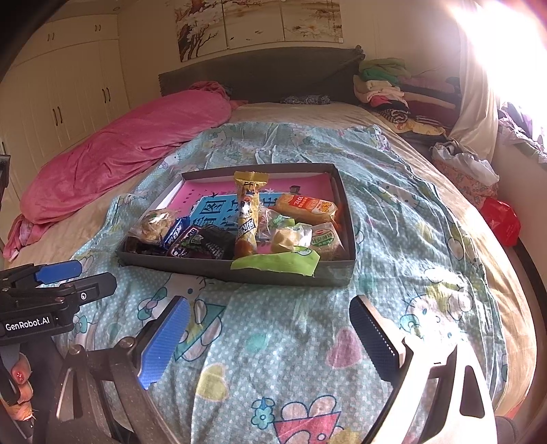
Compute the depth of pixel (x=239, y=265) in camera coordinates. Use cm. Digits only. 18.7
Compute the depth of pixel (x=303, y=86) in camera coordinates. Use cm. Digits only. 152.4
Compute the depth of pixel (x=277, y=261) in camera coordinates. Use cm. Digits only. 17.3
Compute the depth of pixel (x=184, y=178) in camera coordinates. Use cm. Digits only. 39.7
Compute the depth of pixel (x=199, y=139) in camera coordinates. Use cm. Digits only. 64.4
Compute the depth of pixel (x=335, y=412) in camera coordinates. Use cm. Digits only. 11.7
